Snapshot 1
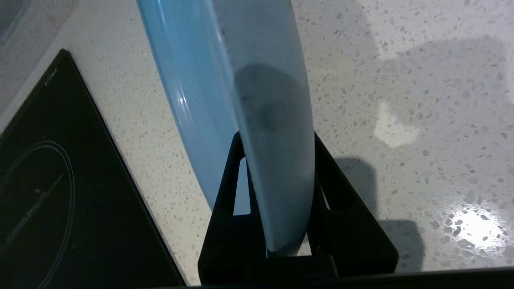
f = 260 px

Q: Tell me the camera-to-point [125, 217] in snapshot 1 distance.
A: Roughly 26.4 cm.
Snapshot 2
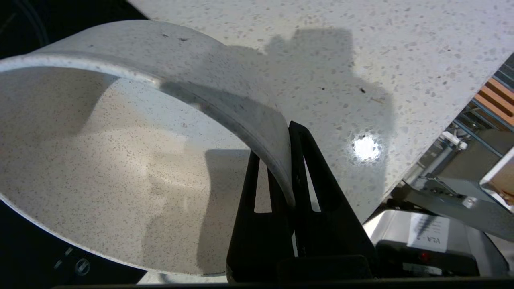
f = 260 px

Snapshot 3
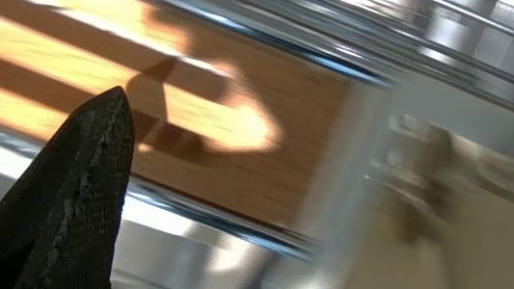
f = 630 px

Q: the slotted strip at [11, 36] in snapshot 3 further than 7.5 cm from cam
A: yes
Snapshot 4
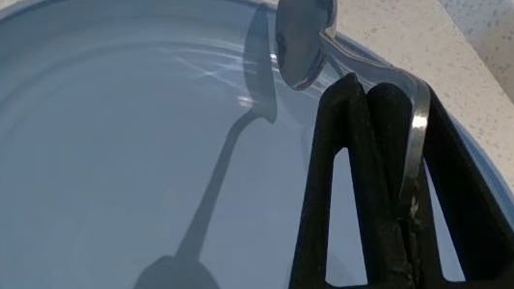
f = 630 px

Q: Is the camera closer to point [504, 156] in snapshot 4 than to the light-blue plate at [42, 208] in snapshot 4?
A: no
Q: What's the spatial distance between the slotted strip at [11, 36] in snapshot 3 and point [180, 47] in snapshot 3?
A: It comes to 4.2 cm.
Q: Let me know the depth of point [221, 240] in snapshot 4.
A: It's roughly 20.9 cm from the lens.
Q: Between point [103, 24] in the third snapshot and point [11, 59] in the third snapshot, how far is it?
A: roughly 2.5 cm
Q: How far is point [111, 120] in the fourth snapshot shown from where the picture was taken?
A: Close to 22.5 cm.
